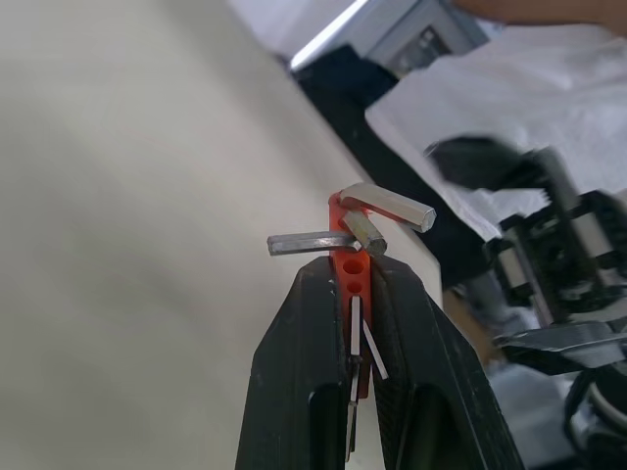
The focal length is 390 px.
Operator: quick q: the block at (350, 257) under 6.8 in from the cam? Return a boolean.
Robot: true
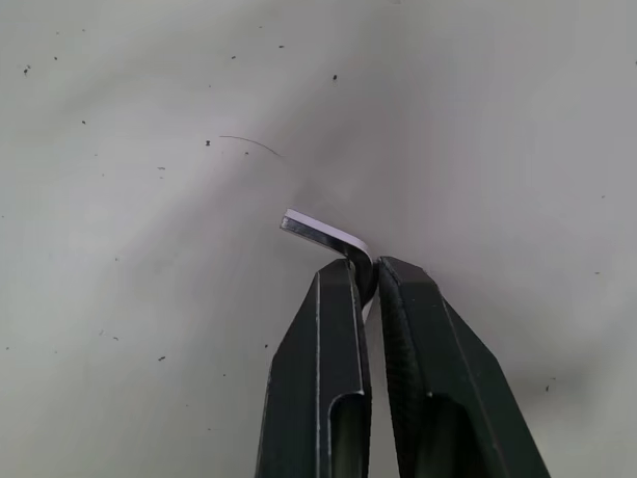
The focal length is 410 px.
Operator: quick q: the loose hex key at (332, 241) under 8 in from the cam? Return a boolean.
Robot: true
